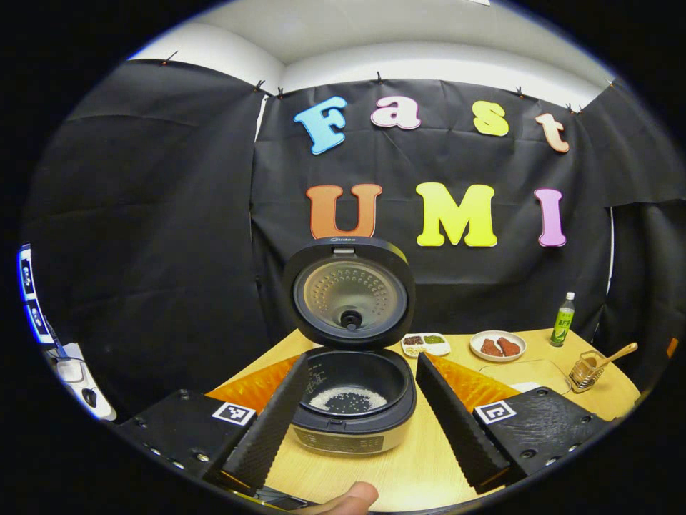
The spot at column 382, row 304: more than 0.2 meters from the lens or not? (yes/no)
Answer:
yes
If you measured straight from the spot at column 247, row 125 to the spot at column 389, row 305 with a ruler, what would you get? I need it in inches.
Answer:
About 44.8 inches.
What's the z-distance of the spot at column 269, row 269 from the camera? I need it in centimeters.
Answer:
About 101.0 centimeters from the camera.
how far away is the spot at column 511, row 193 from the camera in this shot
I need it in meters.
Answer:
Somewhere near 0.761 meters.
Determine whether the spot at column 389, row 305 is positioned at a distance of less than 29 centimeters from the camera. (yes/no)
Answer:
no
